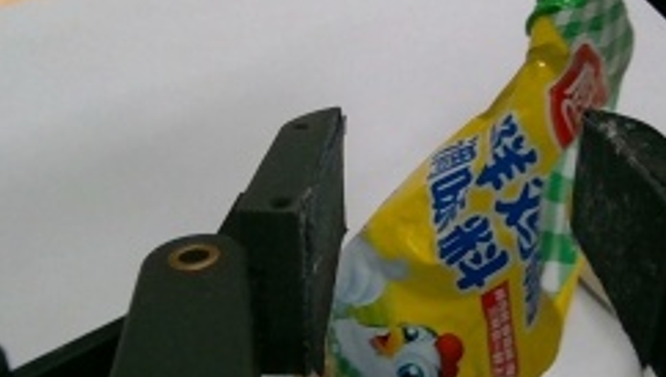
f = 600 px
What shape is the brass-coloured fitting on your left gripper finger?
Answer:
A round ring.
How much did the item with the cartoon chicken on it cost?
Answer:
I can't tell its price from the photo.
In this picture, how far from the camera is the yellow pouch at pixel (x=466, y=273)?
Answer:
19.6 centimetres
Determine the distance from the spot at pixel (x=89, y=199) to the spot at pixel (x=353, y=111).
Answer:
15.6 centimetres
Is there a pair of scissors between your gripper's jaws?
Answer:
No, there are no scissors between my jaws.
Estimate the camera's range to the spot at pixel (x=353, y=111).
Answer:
36.8 centimetres
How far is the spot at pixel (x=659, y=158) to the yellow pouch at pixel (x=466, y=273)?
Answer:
11.9 centimetres
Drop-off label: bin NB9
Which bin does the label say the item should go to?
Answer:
Bin NB9.
